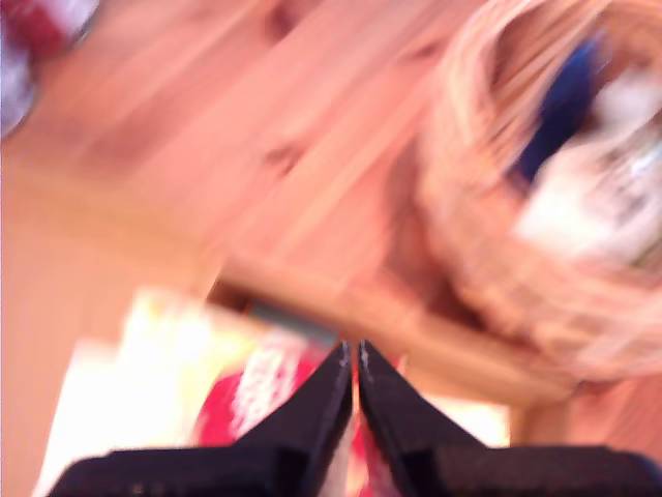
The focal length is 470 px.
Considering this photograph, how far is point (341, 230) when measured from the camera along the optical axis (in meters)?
0.348

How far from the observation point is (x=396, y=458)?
0.255 feet

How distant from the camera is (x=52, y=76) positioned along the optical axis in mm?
417

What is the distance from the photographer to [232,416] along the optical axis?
9.27 inches

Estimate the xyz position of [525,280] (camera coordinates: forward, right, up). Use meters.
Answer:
(0.231, 0.092, -0.013)

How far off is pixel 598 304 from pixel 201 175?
28.9 centimetres

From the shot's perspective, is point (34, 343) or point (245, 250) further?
point (245, 250)

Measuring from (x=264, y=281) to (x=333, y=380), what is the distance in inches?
6.87

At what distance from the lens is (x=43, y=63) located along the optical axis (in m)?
0.423

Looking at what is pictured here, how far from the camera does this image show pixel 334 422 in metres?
0.096

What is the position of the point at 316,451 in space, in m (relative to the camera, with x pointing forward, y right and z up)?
(0.079, -0.004, -0.033)

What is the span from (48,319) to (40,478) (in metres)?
0.085

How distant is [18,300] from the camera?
10.80 inches

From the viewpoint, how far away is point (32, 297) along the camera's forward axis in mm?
274

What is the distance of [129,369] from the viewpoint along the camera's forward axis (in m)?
0.224

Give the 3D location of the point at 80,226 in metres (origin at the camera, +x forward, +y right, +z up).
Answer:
(0.289, -0.158, 0.017)

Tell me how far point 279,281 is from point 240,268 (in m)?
0.024

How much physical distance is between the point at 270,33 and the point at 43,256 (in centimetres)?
27.5

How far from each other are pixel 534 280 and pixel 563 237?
2.7 cm

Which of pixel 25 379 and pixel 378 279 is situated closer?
pixel 25 379
